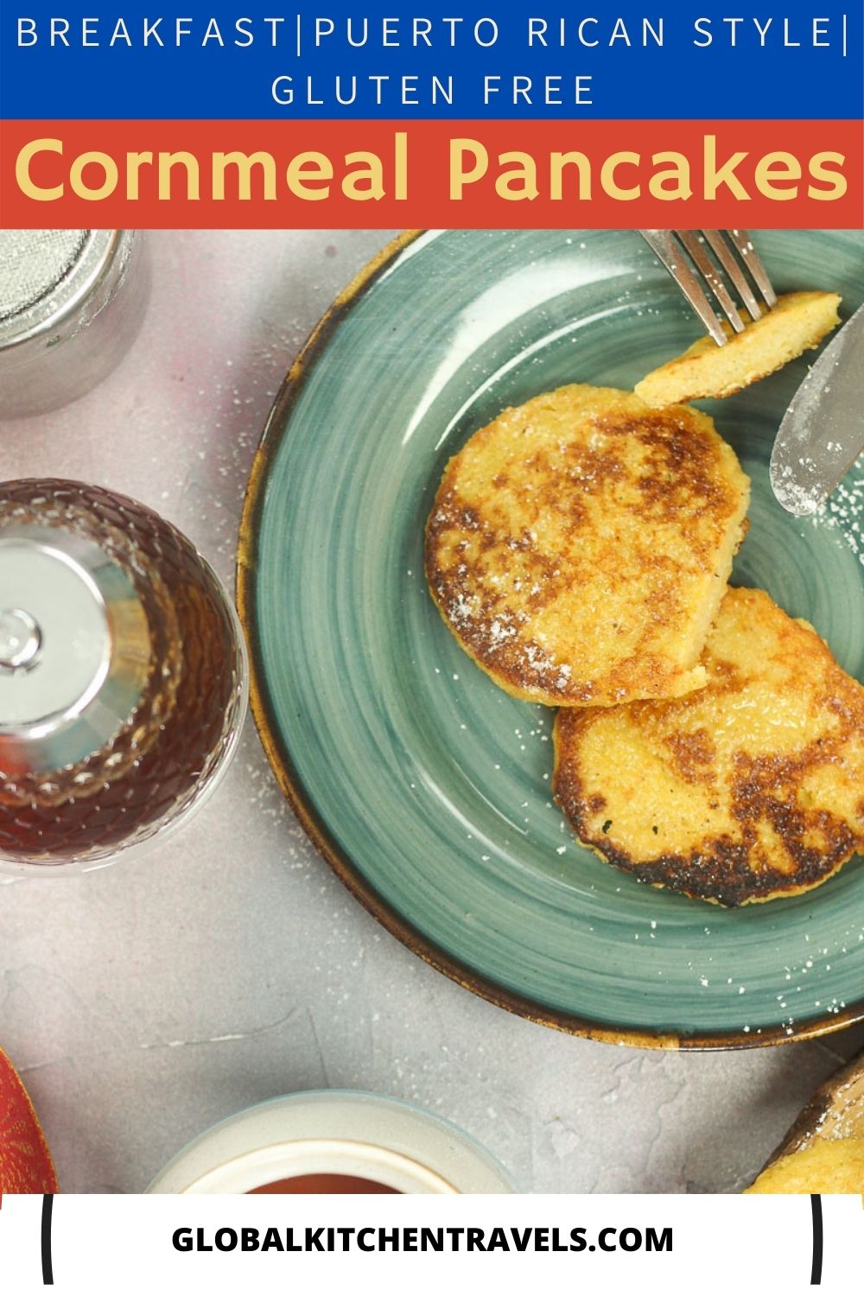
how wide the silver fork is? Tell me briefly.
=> roughly 0.026 m
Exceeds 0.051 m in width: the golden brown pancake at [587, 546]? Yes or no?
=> Yes
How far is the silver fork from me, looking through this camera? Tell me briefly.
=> It's 0.501 m away.
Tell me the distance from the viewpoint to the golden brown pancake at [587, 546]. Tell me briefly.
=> Depth: 0.501 m.
